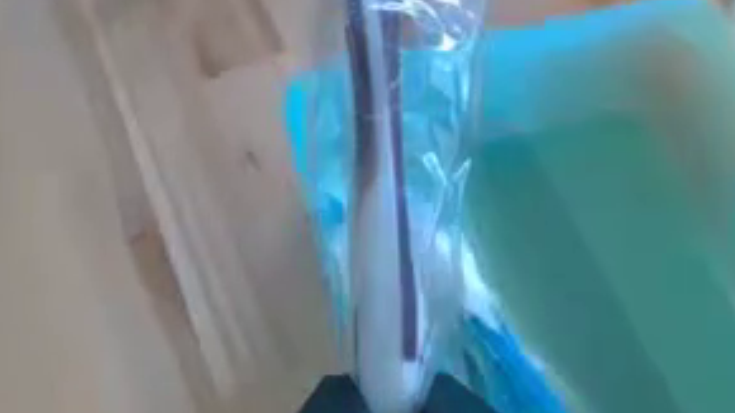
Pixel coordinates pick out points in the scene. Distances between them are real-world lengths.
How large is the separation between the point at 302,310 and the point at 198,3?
0.572 ft

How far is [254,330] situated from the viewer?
34.7cm

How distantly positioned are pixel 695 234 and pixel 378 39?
30.3cm

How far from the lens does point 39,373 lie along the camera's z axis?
0.335 m

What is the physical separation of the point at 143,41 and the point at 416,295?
1.135 ft

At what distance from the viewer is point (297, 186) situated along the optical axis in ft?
1.239

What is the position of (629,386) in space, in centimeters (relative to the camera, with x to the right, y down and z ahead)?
(10.7, 7.4, 33.9)

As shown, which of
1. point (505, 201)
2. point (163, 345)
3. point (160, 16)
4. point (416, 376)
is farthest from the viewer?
point (160, 16)

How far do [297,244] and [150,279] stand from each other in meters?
0.067

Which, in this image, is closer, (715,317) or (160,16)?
(715,317)

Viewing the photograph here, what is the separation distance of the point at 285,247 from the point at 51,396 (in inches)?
4.63

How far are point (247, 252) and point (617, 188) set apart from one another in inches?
6.69

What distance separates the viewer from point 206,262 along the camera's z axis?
0.360 m

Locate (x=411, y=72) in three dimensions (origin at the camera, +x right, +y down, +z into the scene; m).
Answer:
(0.006, -0.017, 0.108)

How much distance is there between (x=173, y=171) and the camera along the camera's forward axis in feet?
1.243

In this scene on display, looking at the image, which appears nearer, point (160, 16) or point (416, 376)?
point (416, 376)

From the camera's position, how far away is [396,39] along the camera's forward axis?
0.108 meters

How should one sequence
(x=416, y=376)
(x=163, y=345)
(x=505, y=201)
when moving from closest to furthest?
(x=416, y=376), (x=163, y=345), (x=505, y=201)

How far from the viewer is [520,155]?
0.387 meters

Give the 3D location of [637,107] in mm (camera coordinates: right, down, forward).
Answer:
(125, -46, 395)

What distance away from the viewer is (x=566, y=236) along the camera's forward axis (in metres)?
0.370

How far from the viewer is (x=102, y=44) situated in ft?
1.341

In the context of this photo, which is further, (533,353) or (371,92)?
(533,353)
